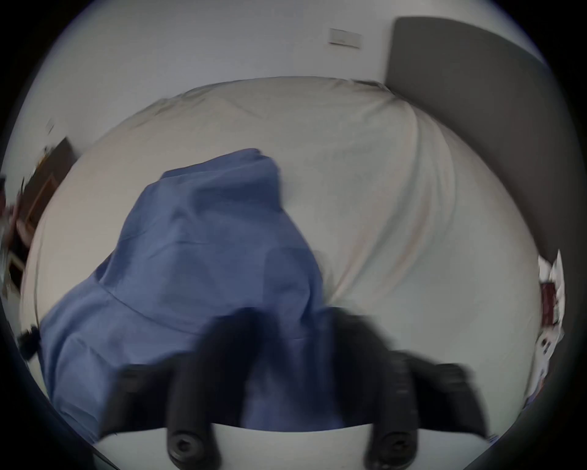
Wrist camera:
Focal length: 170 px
Q: I need to know which is nearer the camera, point (288, 217) or point (197, 136). Reply in plain English.
A: Point (288, 217) is nearer the lens.
Q: I need to know which is nearer the camera, point (278, 308) or point (364, 163). Reply in plain English.
A: Point (278, 308) is nearer the lens.
Q: I need to know which is nearer the camera, point (168, 183) or point (304, 240). Reply in plain English.
A: Point (304, 240) is nearer the lens.
Q: I'd like the distance from the camera to point (428, 159). Reply in plain English.
A: The depth is 21.3 centimeters.
